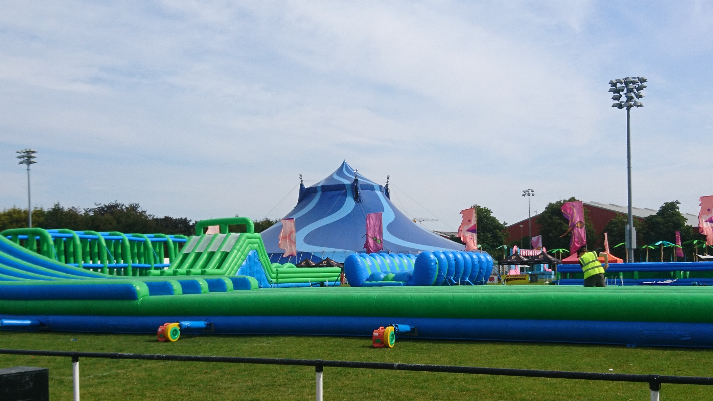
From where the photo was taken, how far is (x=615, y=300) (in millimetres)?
11876

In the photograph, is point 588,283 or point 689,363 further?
point 588,283

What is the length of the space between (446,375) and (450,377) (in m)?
0.28

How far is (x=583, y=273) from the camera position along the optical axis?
21230mm

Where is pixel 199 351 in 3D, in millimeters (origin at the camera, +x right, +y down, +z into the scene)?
(-2683, 2589, 12076)

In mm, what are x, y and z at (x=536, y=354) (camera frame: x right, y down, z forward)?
(2798, 2407, 10973)

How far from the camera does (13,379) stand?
17.2ft

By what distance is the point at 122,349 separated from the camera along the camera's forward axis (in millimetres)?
12651

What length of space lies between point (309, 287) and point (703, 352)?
13.6 meters

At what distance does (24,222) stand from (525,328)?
72.8 m

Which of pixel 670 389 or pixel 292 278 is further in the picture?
pixel 292 278

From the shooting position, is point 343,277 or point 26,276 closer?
point 26,276

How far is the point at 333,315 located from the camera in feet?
45.4

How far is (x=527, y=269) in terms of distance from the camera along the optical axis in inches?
2199

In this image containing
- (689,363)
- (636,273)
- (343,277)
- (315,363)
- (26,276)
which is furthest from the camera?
(343,277)

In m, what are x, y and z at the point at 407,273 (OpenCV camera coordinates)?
(2.00, 2.91, 28.01)

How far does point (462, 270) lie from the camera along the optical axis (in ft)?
93.8

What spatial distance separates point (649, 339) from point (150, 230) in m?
73.7

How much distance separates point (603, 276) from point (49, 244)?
18258 mm

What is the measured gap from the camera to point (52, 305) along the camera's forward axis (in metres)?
15.3

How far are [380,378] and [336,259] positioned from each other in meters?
41.1

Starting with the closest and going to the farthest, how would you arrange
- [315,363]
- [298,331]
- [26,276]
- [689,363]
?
[315,363]
[689,363]
[298,331]
[26,276]

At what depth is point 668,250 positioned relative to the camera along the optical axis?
66.7 m
